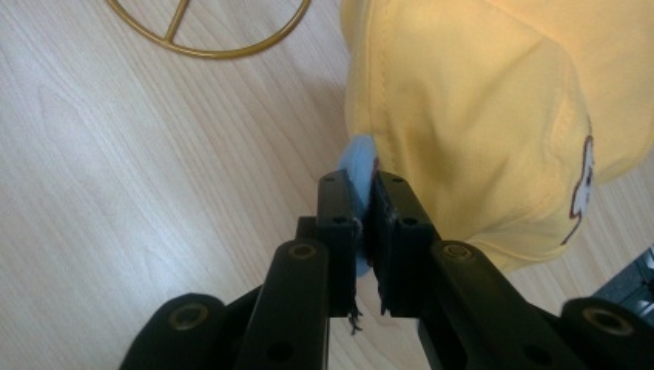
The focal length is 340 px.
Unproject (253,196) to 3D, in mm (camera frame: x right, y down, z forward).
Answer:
(-54, 9, 249)

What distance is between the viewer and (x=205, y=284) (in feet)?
0.79

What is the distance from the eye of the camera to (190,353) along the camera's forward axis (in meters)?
0.05

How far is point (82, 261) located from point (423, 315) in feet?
0.77

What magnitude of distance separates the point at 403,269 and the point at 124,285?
0.22 metres

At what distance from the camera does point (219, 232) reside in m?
0.24

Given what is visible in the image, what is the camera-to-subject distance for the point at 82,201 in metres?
0.22

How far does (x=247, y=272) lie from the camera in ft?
0.81

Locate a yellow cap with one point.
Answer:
(477, 116)

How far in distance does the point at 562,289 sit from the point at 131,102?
39.5cm

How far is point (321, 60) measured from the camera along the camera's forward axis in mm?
262

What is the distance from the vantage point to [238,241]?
0.806 ft

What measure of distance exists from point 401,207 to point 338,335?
0.21m

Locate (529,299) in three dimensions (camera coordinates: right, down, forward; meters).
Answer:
(0.185, 0.105, 0.302)

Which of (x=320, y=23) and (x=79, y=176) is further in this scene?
(x=320, y=23)

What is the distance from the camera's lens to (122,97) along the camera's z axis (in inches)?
9.06

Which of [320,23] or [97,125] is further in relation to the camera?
[320,23]
